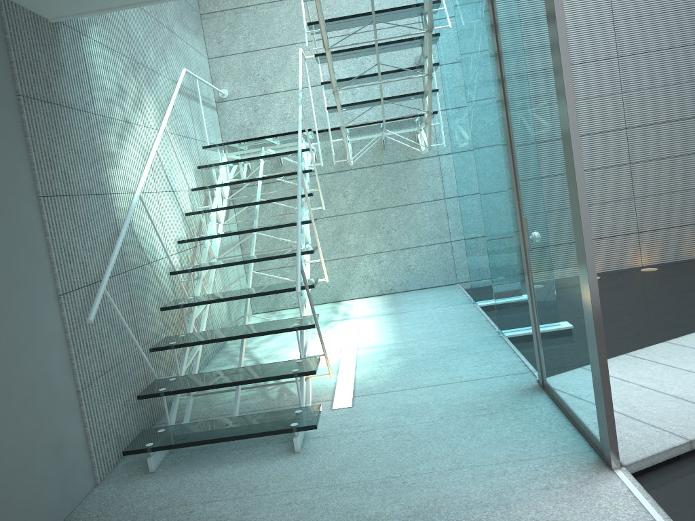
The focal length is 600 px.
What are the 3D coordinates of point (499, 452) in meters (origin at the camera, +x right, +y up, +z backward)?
(0.56, -0.79, -2.23)

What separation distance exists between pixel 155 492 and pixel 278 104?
154 inches

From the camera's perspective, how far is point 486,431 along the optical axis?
2.43 meters

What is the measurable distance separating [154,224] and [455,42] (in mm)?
2112

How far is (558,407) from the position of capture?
2.54m

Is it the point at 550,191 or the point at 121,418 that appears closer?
the point at 550,191

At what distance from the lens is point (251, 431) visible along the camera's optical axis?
8.30 feet

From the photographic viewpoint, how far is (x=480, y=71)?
314cm

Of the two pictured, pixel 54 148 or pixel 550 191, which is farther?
pixel 54 148

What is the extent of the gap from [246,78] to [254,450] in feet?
12.6

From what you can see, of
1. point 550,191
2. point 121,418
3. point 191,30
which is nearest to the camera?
point 550,191

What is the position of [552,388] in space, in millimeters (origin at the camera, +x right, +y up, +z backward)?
(897, -650, -2628)

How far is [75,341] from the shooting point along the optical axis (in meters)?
2.50

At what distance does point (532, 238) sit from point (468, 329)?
5.08 feet

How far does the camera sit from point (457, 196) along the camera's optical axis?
4.67 metres

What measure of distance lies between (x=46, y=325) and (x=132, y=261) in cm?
89

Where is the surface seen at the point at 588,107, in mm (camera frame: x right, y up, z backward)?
(2118, 1164, -5295)

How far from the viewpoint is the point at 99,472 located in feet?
8.29

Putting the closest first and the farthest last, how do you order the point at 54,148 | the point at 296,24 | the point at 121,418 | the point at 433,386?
1. the point at 54,148
2. the point at 121,418
3. the point at 433,386
4. the point at 296,24

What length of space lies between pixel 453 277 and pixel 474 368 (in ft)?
8.11

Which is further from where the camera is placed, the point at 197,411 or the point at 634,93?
the point at 634,93

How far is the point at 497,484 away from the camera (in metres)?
2.01

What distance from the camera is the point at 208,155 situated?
5.06 meters
